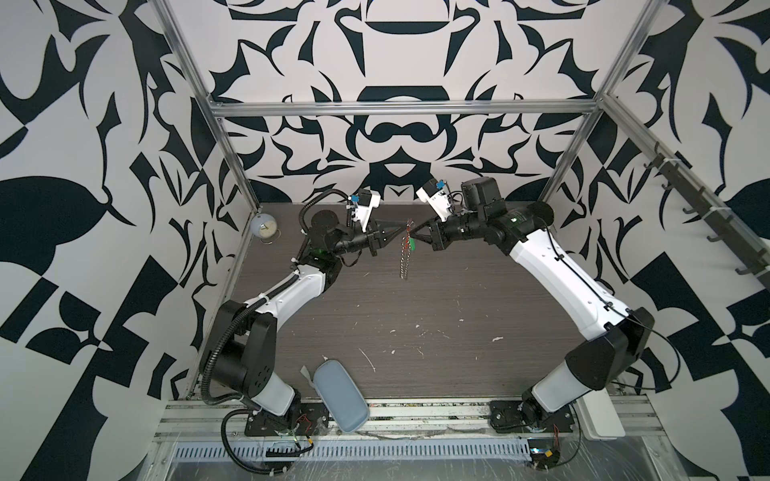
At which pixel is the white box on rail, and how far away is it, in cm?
(599, 419), 70.5 cm
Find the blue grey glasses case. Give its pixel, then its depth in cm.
(339, 390), 76.9 cm
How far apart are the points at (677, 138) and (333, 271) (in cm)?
85.3
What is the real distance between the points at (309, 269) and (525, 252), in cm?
41.4
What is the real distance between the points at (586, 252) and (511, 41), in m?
0.702
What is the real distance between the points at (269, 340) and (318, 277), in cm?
17.3
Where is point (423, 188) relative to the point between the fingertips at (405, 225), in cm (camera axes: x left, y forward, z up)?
-3.5, -7.6, 7.8
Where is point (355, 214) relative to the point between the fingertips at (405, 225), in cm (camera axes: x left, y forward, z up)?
11.8, -5.0, 2.4
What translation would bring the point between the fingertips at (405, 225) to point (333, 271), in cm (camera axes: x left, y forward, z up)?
16.2, -7.5, -10.3
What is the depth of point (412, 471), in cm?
68.7
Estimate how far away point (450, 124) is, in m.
1.033
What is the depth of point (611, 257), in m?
0.909
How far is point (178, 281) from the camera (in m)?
0.837
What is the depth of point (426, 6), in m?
0.767
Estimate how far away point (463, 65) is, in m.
0.879
